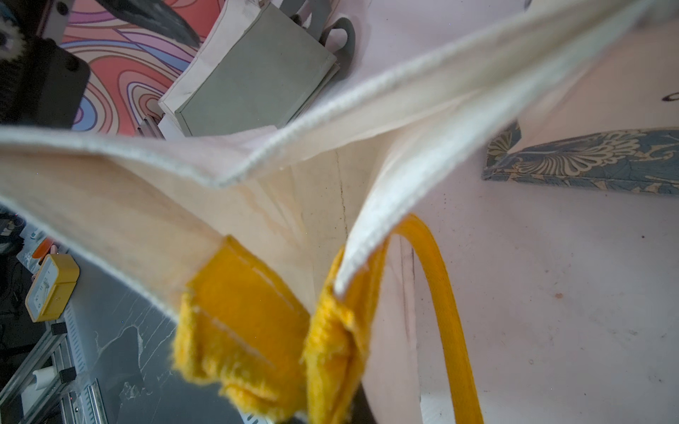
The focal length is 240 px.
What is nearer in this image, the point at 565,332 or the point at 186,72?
the point at 565,332

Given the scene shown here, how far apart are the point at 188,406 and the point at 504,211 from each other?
59.8cm

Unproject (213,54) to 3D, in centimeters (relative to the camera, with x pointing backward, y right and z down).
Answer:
(-56.9, -27.5, -35.1)

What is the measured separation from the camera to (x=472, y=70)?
1.91 inches

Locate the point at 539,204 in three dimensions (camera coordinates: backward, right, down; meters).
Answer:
(-0.292, 0.260, -0.008)

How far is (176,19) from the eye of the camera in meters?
0.12

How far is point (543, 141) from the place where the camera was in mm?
220

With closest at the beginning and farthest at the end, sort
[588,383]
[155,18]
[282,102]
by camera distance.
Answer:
[155,18], [588,383], [282,102]

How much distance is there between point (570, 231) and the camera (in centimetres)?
27.7

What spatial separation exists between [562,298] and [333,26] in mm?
485

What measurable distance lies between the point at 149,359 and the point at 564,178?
75.2cm

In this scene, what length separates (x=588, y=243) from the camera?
0.27m

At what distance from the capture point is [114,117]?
1.982 ft

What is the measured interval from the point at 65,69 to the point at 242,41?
0.45m

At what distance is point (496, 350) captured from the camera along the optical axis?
0.28 metres

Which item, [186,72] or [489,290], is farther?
[186,72]

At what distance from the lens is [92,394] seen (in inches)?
20.98
